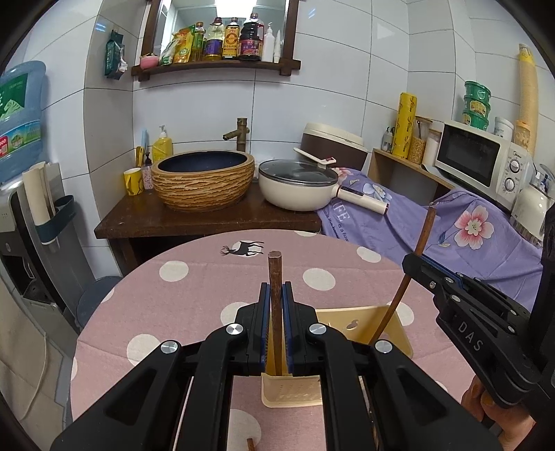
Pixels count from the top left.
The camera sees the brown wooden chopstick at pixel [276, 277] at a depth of 11.7 centimeters.
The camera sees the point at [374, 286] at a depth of 44.0 centimeters.
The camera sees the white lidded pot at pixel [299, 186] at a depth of 63.5 centimeters.
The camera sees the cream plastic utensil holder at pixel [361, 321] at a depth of 21.1 centimeters.
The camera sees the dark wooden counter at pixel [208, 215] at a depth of 65.8 centimeters.
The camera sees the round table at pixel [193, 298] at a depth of 37.9 centimeters.
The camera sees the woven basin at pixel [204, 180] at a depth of 58.1 centimeters.
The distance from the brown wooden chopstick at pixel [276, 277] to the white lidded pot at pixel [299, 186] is 54.8 centimeters.
